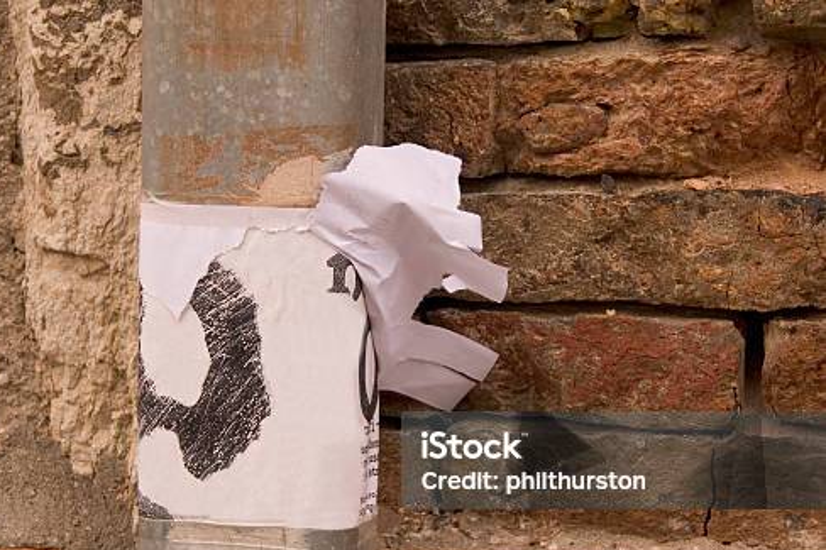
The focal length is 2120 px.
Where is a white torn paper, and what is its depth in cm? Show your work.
Location: (298, 339)
Edges: (146, 515), (457, 159)
Size in the image = sqrt((457 - 146)^2 + (515 - 159)^2) = 473 px
Real size: about 21.2 cm
Distance = focal length * real size / size in the image = 2120 * 21.2 / 473 = 95.0 cm
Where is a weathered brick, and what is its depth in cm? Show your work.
Location: (660, 110)
Edges: (501, 121), (816, 104)
Size in the image = sqrt((816 - 501)^2 + (121 - 104)^2) = 315 px
Real size: about 14.6 cm
Distance = focal length * real size / size in the image = 2120 * 14.6 / 315 = 98.3 cm
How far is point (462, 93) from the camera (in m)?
0.994
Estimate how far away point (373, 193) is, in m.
0.941
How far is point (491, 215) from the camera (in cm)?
99.4
